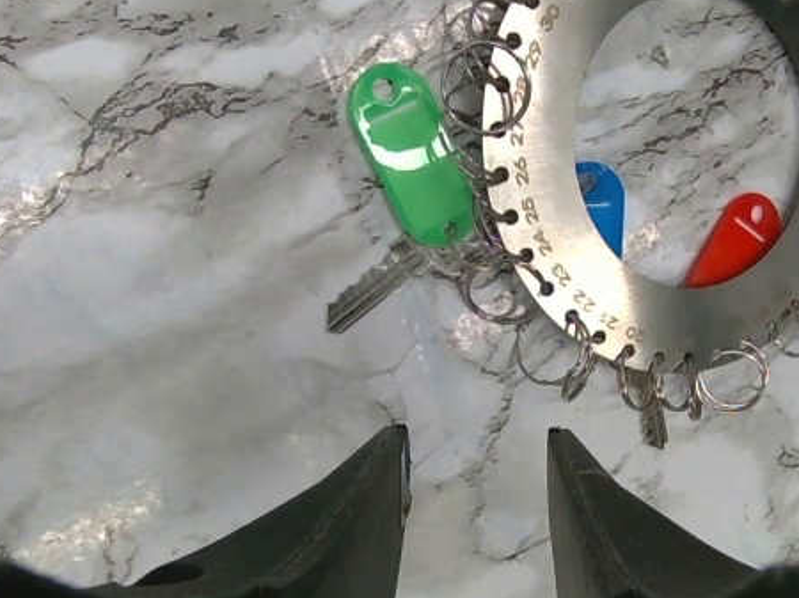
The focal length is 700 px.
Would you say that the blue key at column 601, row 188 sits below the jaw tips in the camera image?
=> No.
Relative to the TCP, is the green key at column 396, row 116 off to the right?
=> No.
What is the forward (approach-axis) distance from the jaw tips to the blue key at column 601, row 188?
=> 8.4 centimetres more.
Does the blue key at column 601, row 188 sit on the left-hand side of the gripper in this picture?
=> No.
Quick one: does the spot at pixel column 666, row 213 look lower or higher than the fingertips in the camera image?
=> The spot at pixel column 666, row 213 is higher in the camera image.
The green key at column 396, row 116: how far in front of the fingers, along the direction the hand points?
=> Approx. 8.1 centimetres.
